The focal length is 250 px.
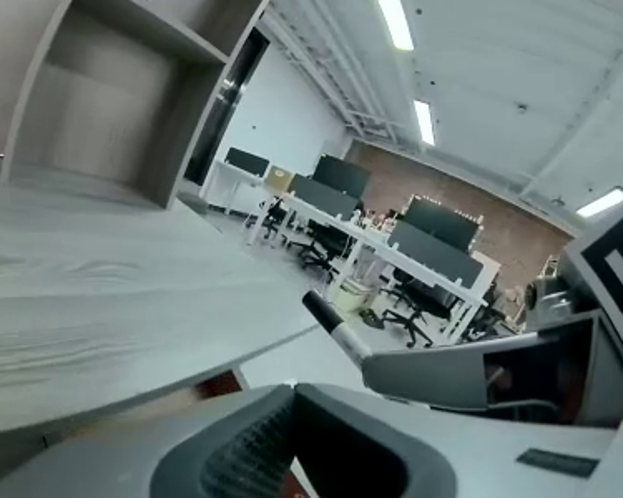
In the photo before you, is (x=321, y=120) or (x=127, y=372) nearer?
(x=127, y=372)

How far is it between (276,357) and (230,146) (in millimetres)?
3092

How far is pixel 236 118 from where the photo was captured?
321.0 cm

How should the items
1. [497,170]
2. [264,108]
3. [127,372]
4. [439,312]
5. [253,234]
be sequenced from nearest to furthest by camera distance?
[127,372], [439,312], [253,234], [264,108], [497,170]

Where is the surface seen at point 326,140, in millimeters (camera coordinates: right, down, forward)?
(308, -2135, 4695)

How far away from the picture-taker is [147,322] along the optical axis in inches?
5.82

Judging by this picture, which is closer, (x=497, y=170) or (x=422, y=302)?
(x=422, y=302)

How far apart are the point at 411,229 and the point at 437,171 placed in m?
3.156

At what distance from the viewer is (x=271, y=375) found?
1132 mm

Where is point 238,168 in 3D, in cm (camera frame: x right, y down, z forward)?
(-91.8, -102.9, 301.3)

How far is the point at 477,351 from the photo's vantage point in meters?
0.106

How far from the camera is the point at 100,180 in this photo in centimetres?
35.5

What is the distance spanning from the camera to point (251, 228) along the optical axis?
3.759 meters

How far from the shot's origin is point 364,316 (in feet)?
8.013

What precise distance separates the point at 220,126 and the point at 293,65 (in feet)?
5.114

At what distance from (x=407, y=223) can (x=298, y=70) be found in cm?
310.0

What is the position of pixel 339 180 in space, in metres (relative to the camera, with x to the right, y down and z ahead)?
(0.296, -0.716, 2.548)

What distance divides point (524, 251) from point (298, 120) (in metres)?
4.628

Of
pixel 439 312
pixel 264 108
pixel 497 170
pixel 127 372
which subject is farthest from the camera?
pixel 497 170

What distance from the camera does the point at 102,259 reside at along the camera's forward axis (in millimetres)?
180

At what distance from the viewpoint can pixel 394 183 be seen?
4.838 metres

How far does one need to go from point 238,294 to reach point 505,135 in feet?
13.533

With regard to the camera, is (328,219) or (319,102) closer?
(328,219)
